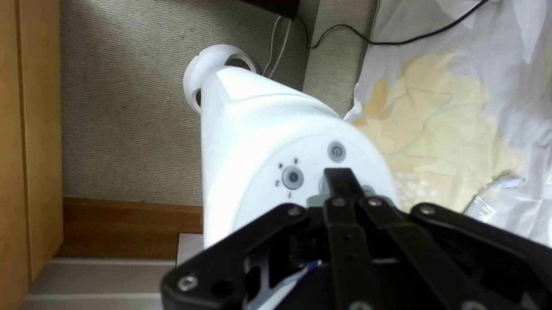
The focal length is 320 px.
Not the length, the width: how wide is the round button at <292, 175> (m)? Use a full sentence. The width across the round button at <292, 175> works out to 0.012 m.
How far back from the lens is the round button at <292, 175> (m)? Use a full sentence. From the look of it, the round button at <292, 175> is 0.171 m from the camera.
